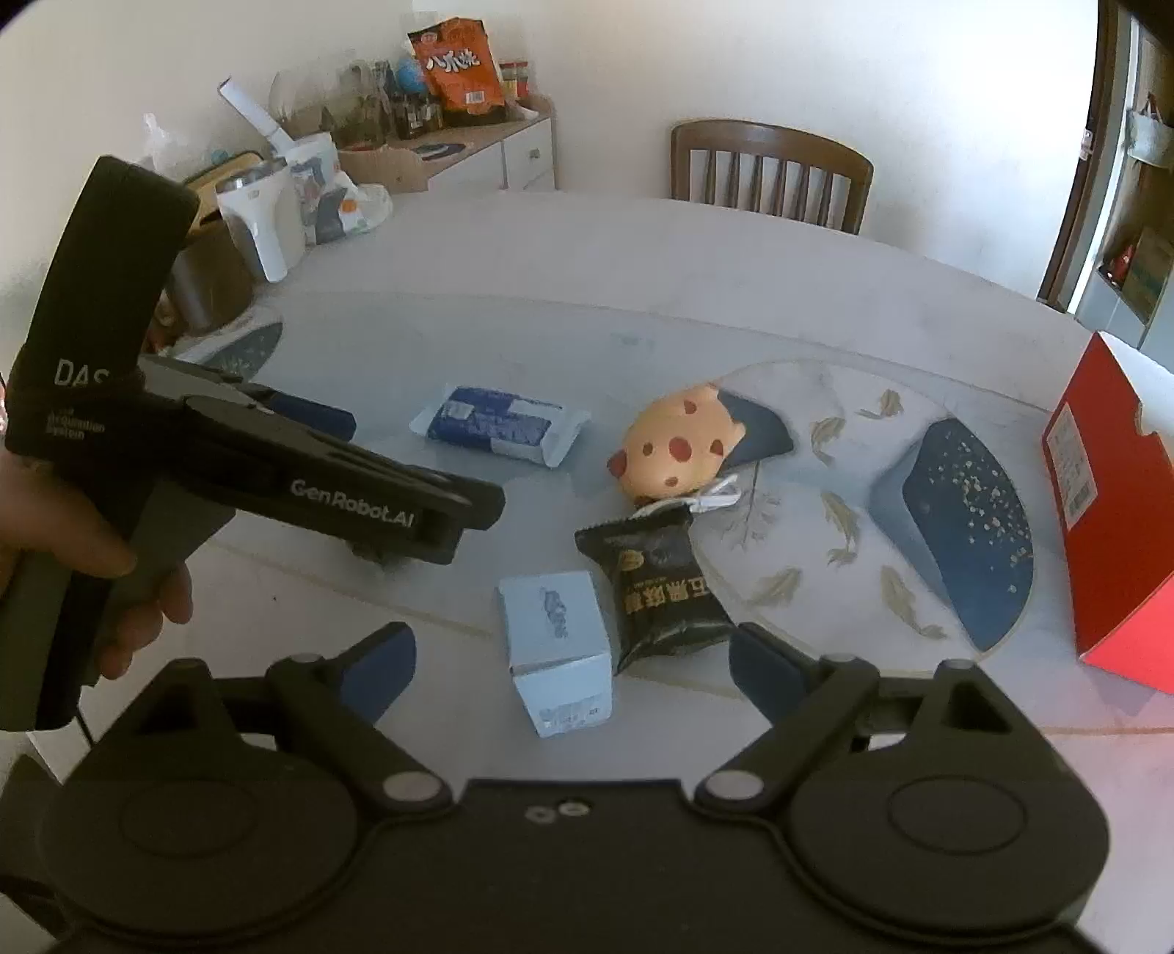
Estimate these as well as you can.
Quick check: is the pale blue matt cardboard box at 560,650 too wide for fingers that open to 52 millimeters? Reply YES or NO. Answer: NO
i want the pale blue matt cardboard box at 560,650 where the glossy black foil packet at 666,607 is. how far left/right, up/down and forward/back in camera terms? No need to be exact. Answer: Right by 41 millimeters, up by 1 millimeter, forward by 58 millimeters
